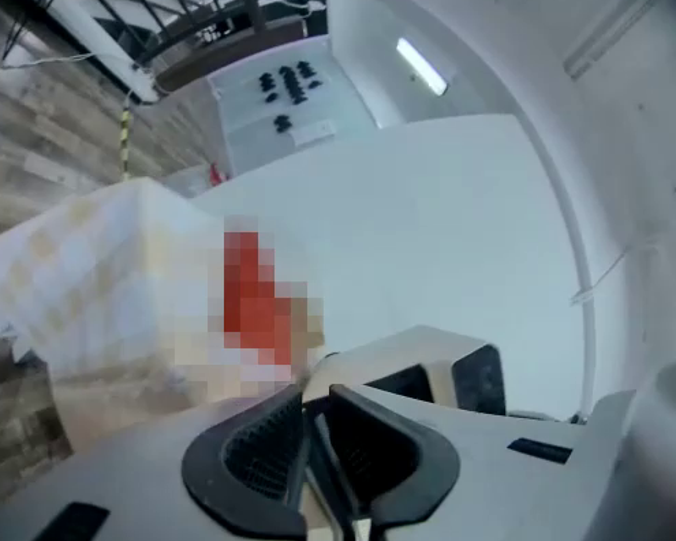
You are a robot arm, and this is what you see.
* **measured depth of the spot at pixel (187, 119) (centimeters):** 161
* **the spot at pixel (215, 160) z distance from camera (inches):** 86
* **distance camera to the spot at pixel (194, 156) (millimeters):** 1644
